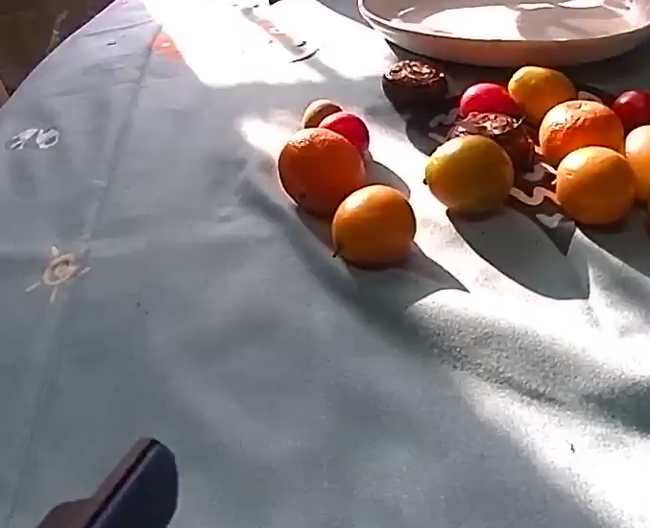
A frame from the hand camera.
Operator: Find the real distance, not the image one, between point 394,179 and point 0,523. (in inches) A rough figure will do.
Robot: Just about 10 inches.
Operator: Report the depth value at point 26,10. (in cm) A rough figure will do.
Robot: The camera is 123 centimeters from point 26,10.
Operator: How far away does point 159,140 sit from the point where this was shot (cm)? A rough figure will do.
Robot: 39 centimeters from the camera.
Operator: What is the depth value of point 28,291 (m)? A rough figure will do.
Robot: About 0.30 meters.
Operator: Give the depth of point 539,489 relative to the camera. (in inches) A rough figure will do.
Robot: I'd say 7 inches.
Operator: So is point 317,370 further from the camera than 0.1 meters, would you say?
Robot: yes
